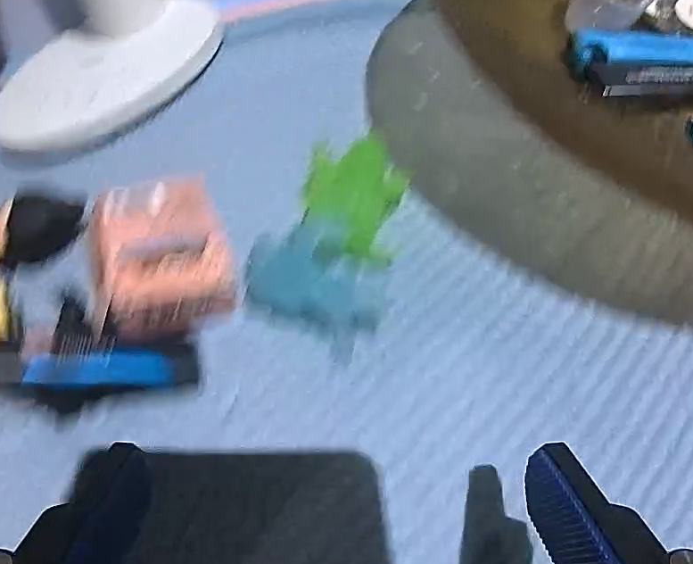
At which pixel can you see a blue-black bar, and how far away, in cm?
(100,371), 15 cm

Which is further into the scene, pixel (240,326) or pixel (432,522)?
Given pixel (240,326) and pixel (432,522), the farther one from the lens is pixel (240,326).

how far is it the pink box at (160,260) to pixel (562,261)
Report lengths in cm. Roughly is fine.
Going straight from the pink box at (160,260) to pixel (562,261) covers 14 cm.

